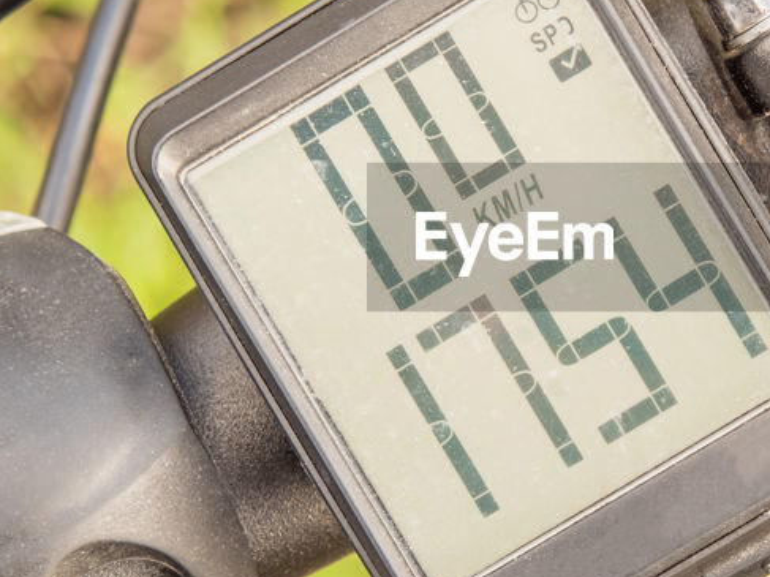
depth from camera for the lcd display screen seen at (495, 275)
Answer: Around 18.9 cm
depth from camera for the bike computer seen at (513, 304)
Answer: Around 19.0 cm
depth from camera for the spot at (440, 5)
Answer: Around 19.4 cm
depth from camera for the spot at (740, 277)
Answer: Around 19.2 cm
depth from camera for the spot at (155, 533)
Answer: Around 18.9 cm
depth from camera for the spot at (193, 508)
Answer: Around 19.2 cm
